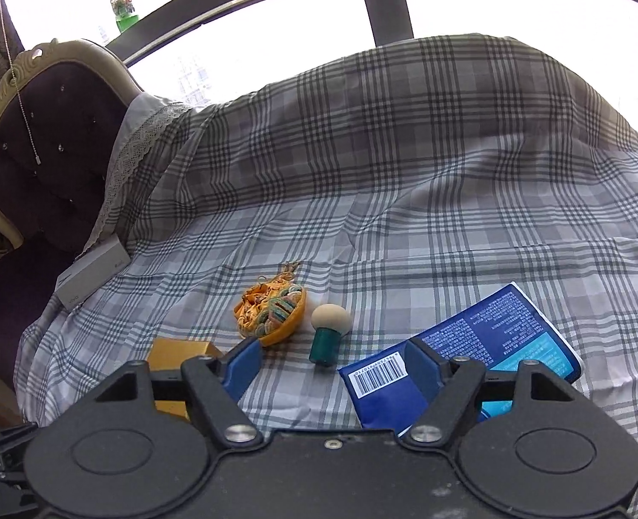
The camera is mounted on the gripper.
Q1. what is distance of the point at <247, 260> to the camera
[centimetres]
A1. 44.9 centimetres

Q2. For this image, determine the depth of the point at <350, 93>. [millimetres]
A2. 431 millimetres

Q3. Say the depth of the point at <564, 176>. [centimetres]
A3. 36.8 centimetres

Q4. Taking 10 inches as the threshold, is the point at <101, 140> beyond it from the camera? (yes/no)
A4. Yes

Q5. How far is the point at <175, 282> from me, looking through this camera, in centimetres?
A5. 46.5 centimetres

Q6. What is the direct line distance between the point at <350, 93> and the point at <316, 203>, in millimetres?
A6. 183 millimetres

